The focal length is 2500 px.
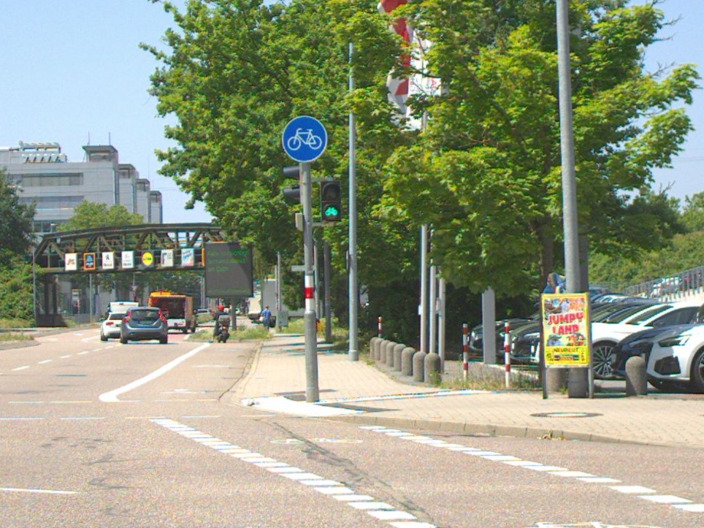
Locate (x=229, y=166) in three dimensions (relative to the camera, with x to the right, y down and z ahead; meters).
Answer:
(-3.29, -2.59, 67.21)

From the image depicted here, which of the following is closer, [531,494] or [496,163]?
[531,494]

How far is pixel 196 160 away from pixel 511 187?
47.1 meters

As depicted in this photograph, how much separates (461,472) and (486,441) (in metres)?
4.38

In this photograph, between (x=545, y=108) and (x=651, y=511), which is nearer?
(x=651, y=511)

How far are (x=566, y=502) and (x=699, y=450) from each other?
633 centimetres

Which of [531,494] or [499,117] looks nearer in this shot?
[531,494]

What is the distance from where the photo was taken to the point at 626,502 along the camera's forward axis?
16684 millimetres

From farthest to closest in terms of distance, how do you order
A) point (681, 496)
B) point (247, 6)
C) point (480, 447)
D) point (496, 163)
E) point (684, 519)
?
point (247, 6), point (496, 163), point (480, 447), point (681, 496), point (684, 519)

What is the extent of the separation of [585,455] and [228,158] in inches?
1820

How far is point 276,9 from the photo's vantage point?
66.3 m

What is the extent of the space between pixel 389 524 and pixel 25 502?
115 inches

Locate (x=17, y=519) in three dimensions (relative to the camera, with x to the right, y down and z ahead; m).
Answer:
(-2.11, 1.60, 15.69)

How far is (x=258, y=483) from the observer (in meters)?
18.7

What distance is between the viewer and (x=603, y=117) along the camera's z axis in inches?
1298

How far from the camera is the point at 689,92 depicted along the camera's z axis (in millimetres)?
32639

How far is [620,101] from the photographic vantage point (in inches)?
1310

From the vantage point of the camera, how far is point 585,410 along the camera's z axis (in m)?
27.7

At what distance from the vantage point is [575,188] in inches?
1270

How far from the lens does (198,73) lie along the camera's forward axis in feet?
225

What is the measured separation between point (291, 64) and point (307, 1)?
68.6 inches

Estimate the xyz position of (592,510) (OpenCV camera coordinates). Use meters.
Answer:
(1.56, 1.58, 16.20)

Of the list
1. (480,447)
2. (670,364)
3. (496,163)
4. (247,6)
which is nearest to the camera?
(480,447)
